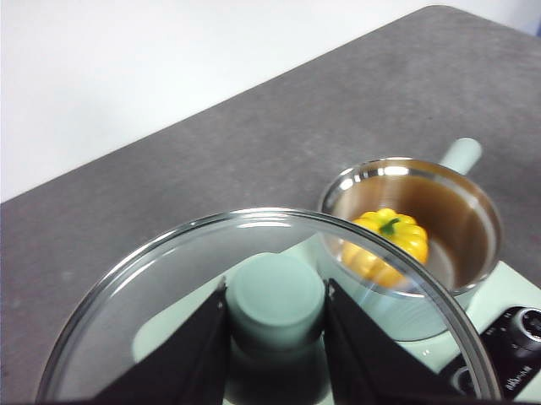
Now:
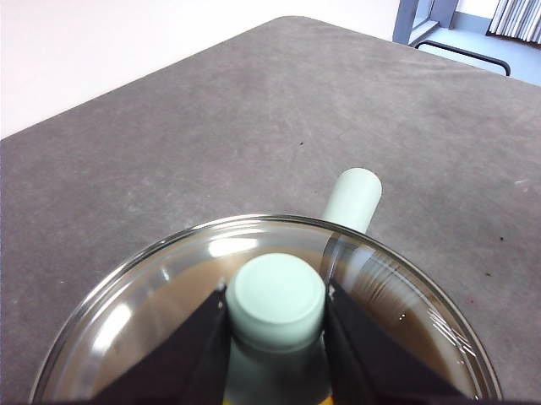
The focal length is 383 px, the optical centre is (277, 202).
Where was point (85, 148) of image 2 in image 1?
[279, 109]
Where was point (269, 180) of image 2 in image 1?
[401, 143]
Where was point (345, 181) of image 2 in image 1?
[455, 146]
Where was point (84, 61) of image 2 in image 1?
[281, 48]
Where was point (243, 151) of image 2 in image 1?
[384, 120]
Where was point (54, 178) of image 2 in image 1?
[262, 127]
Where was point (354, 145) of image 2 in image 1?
[472, 123]
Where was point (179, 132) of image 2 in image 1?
[339, 103]
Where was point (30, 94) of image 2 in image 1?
[248, 70]
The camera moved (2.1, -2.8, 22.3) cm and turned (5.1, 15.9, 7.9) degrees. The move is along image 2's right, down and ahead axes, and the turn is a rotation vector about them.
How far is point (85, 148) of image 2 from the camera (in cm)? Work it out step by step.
Match in image 1: (279, 109)
Lens distortion: small
With the camera's turn undone = (279, 109) rotated by (-5.1, -15.9, -7.9) degrees = (160, 150)
Shift in x = 160 - 85 = 75 px
Pixels from centre = 160 - 277 = -117 px
Depth = (focal length * move right - pixels from centre * move ahead) / shift = (383 * 2.1 - (-117) * 22.3) / 75 = (804.3 - (-2609.1)) / 75 = 3413.4 / 75 = 45.5 cm
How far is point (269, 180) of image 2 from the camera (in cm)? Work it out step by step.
Match in image 1: (401, 143)
Lens distortion: small
With the camera's turn undone = (401, 143) rotated by (-5.1, -15.9, -7.9) degrees = (284, 171)
Shift in x = 284 - 269 = 15 px
Pixels from centre = 284 - 277 = 7 px
Depth = (focal length * move right - pixels from centre * move ahead) / shift = (383 * 2.1 - 7 * 22.3) / 15 = (804.3 - 156.1) / 15 = 648.2 / 15 = 43.2 cm
